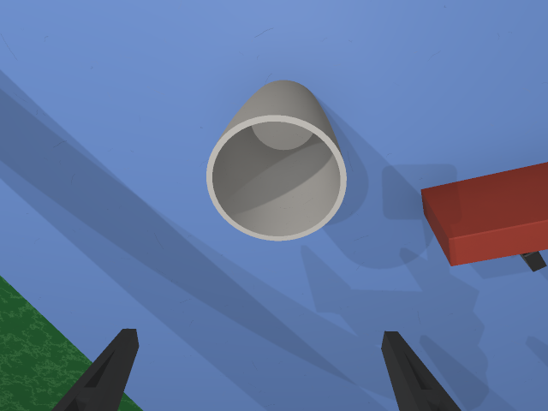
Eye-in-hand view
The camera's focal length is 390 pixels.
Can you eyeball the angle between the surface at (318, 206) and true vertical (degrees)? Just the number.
2

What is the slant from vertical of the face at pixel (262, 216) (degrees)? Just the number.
2

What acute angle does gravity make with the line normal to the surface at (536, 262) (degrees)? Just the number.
0

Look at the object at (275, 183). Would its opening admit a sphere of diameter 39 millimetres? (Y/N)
Y

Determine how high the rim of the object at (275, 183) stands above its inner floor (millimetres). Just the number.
104

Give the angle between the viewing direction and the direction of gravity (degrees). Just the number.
30

